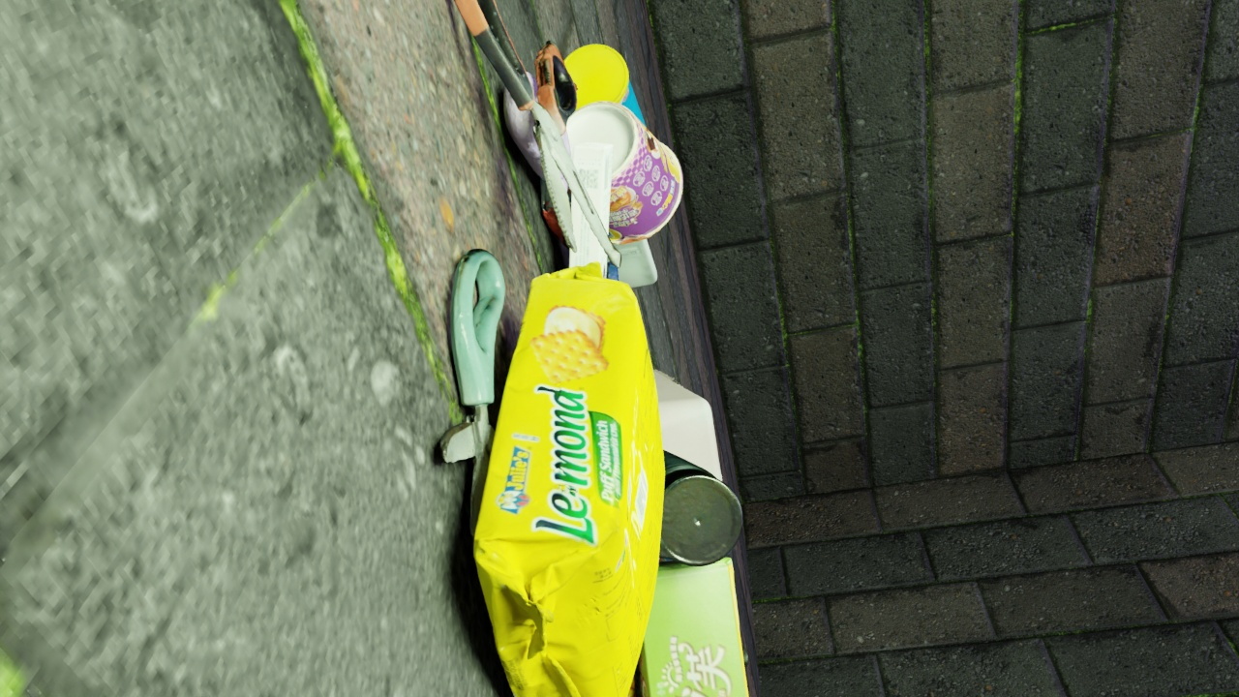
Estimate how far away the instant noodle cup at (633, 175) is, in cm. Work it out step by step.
Edge pixels: (594, 102), (652, 236)
Real size ~ 13.4 cm
Apparent size = sqrt((652 - 594)**2 + (236 - 102)**2) = 146 px
Focal length ~ 890 px
Distance from the camera = focal length * real size / apparent size = 890 * 13.4 / 146 = 81.7 cm
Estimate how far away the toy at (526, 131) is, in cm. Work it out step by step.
Edge pixels: (526, 77), (570, 151)
Real size ~ 6.3 cm
Apparent size = sqrt((570 - 526)**2 + (151 - 77)**2) = 86 px
Distance from the camera = focal length * real size / apparent size = 890 * 6.3 / 86 = 65.2 cm
